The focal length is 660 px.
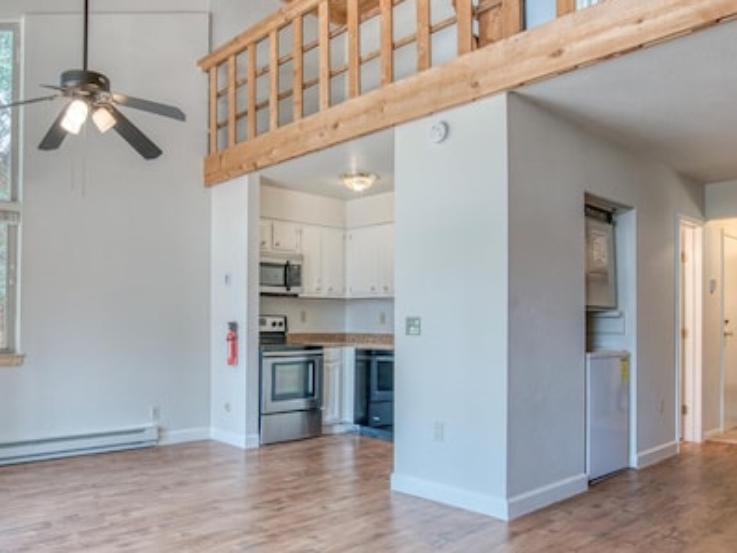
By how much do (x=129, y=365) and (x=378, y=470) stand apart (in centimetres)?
233

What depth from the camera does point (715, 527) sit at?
4087 mm

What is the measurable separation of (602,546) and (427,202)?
220 cm

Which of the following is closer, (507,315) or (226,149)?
(507,315)

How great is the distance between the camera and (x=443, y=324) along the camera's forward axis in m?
4.32

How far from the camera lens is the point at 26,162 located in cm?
508

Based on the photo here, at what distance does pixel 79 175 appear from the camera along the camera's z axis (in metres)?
5.37

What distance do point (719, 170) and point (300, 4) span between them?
3953mm

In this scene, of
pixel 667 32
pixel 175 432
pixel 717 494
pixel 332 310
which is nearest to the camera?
pixel 667 32

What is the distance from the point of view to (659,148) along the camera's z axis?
214 inches

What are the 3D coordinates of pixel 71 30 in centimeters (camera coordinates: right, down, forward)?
(-253, -210, 533)

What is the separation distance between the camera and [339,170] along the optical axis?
5.81 metres

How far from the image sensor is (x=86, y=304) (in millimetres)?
5387

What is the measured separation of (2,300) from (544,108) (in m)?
4.29

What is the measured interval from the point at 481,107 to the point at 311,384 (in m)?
3.26

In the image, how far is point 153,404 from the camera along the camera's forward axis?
577cm

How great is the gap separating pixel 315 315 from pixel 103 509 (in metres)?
3.71

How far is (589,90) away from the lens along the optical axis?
4037mm

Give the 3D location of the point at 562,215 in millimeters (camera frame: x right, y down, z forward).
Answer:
(1265, -410, 4590)

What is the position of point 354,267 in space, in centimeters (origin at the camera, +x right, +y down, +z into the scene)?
(-17, -10, 729)

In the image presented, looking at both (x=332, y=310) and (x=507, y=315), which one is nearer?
(x=507, y=315)

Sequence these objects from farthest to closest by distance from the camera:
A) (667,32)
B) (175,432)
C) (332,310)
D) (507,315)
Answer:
(332,310) > (175,432) > (507,315) > (667,32)

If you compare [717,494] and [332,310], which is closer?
[717,494]
